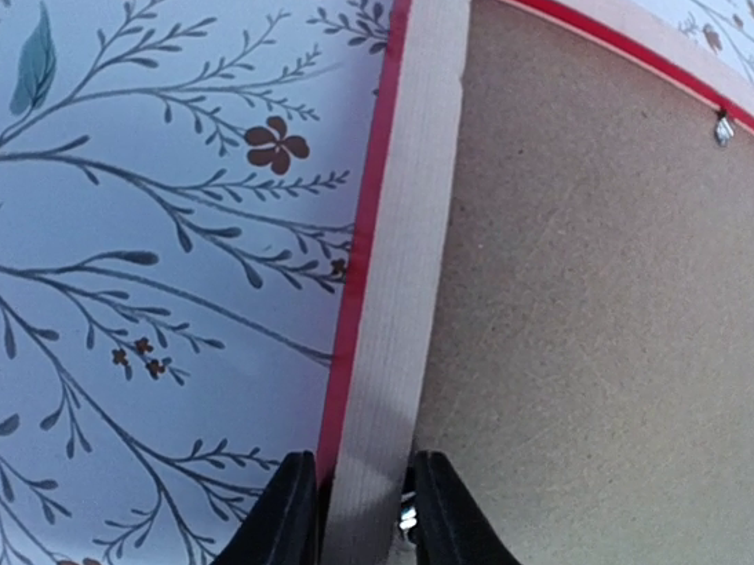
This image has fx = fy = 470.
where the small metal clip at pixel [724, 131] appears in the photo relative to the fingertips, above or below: above
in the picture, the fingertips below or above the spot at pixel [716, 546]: above
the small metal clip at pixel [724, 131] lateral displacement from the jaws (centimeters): 13 to the right
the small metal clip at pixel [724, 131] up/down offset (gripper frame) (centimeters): 6 up
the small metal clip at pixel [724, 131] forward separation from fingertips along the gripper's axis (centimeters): 8
